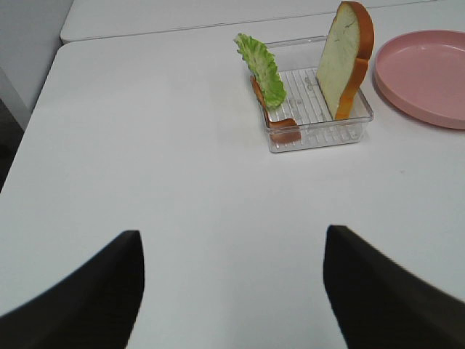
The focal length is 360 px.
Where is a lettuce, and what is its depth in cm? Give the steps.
Position in the image: (262, 70)
Opposite edges: (246, 35), (281, 105)
Apparent span = sqrt((281 - 246)^2 + (105 - 35)^2) = 78 px
True span ≈ 11.0 cm
Distance = focal length * true span / apparent span = 360 * 11.0 / 78 = 50.8 cm
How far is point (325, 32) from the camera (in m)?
0.65
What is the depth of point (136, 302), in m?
0.11
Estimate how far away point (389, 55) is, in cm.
57.3
